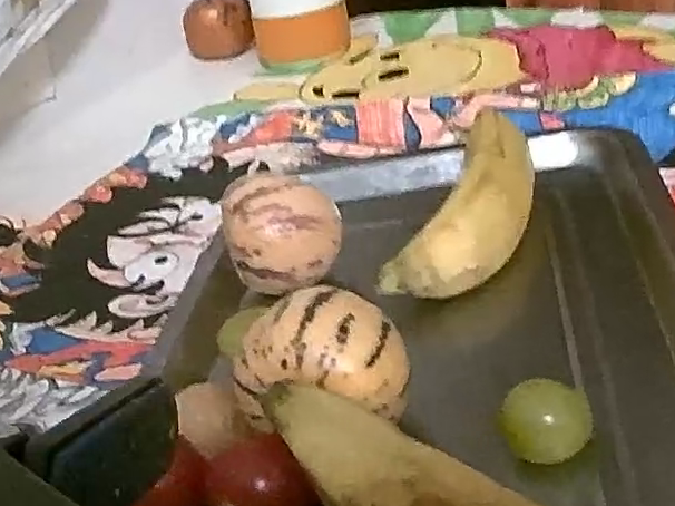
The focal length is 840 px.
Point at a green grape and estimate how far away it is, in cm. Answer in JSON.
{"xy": [544, 418], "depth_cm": 22.7}
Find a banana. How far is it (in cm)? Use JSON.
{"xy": [476, 232], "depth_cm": 32.3}
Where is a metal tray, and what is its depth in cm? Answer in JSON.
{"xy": [605, 302], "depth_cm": 30.4}
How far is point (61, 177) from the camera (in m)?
0.517
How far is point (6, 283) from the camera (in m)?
0.385
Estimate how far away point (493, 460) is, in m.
0.240
